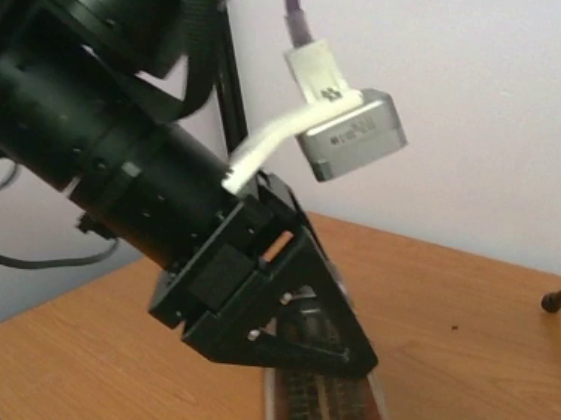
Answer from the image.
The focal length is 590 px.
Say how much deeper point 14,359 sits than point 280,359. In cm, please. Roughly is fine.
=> 36 centimeters.
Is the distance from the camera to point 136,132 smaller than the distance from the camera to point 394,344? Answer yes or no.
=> Yes.
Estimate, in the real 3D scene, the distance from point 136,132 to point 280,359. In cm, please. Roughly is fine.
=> 11 centimeters.
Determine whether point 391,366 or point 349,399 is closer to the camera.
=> Point 349,399.
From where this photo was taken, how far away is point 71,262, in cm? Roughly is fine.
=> 83 centimeters.
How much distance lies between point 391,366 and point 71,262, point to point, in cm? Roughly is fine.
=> 51 centimeters.
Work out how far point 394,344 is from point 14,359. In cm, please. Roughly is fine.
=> 40 centimeters.
